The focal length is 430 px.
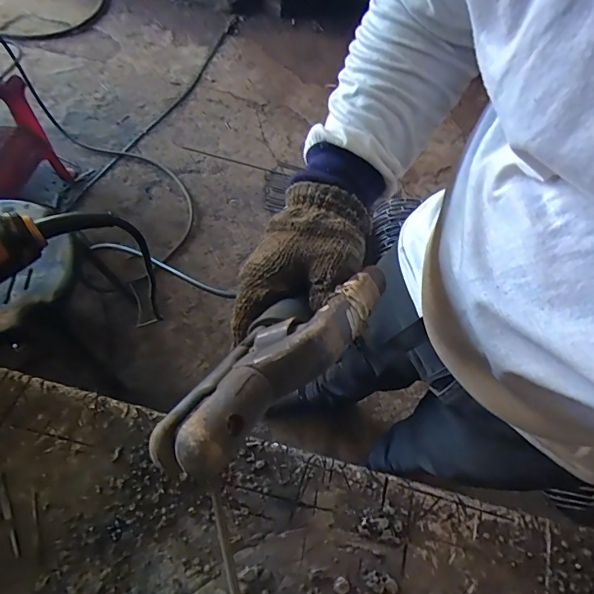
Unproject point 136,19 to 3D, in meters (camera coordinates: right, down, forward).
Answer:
(-0.663, -1.146, 1.785)

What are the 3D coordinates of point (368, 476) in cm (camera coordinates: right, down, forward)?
(4.5, 11.4, 27.3)

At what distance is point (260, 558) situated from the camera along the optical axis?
0.832 ft

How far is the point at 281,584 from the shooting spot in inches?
9.75

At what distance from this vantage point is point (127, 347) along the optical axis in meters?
1.149

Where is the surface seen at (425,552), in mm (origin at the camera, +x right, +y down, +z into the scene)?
(77, 152, 257)

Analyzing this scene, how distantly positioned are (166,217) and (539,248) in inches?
52.73

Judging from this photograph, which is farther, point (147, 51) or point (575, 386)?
point (147, 51)

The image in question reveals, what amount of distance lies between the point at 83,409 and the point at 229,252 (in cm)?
112.4

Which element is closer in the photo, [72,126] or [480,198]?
[480,198]

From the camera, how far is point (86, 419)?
0.929 feet

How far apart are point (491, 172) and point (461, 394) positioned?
263 millimetres

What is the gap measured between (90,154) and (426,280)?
146.3 centimetres

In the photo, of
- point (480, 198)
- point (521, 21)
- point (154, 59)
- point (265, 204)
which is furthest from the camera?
point (154, 59)

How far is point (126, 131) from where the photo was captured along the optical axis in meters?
1.546

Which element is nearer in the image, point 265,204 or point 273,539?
point 273,539

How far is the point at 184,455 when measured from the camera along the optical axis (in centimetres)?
17.2

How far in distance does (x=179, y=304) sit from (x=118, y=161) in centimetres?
57.8

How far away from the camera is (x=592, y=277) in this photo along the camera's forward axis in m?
0.242

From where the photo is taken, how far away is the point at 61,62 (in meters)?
1.563

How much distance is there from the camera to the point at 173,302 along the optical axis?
4.301 ft

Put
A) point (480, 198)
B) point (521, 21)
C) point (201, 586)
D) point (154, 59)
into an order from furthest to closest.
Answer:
point (154, 59) > point (480, 198) > point (201, 586) > point (521, 21)

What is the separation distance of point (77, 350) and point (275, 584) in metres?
0.938
